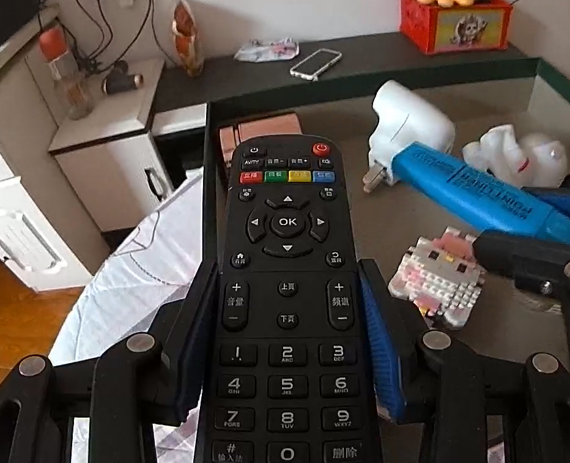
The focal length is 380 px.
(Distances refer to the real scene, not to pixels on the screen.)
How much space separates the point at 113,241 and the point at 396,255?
43.99 inches

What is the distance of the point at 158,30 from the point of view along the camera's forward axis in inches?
38.75

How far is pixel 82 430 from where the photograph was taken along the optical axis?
15.9cm

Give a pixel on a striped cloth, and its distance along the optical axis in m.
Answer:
(122, 291), 0.214 m

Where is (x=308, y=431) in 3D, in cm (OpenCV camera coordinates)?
(0.5, 4.6, 7.8)

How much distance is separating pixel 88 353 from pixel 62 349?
0.070ft

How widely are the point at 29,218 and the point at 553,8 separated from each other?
196.3 centimetres

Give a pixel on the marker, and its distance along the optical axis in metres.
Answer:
[477, 193], 0.129 metres

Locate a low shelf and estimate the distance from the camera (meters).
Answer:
(355, 59), 0.981 meters

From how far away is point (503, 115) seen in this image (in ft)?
0.888

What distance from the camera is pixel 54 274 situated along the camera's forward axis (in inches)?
39.03

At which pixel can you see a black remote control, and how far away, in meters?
(287, 309), 0.102 meters

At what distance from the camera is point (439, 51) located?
3.138 feet

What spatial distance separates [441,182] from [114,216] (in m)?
1.083

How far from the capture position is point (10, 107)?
2.181ft

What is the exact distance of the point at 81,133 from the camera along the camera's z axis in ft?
2.781

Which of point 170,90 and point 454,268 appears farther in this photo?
point 170,90

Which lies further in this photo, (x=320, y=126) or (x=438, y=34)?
(x=438, y=34)

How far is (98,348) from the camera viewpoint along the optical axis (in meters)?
0.189

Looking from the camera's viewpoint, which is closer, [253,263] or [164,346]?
[164,346]

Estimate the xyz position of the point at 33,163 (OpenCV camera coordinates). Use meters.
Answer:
(-0.618, -0.143, 0.765)
